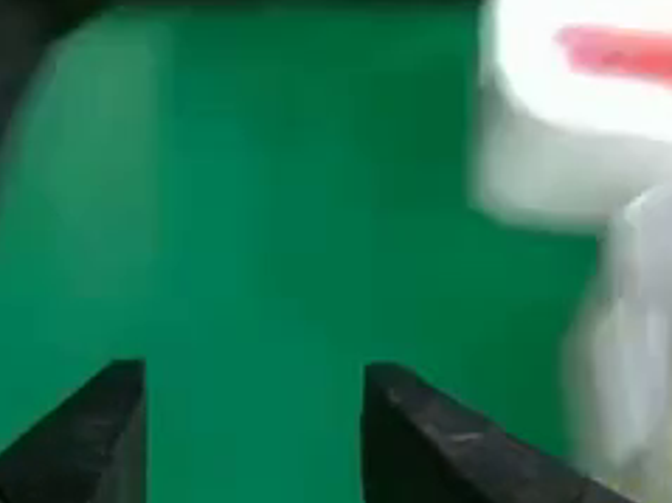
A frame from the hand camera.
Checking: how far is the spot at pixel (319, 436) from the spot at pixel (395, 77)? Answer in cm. 20.1
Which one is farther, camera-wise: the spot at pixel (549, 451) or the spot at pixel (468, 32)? spot at pixel (468, 32)
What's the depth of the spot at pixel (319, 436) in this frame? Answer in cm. 36.6
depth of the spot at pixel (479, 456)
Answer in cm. 8.2
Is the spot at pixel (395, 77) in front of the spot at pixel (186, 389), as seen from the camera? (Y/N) N
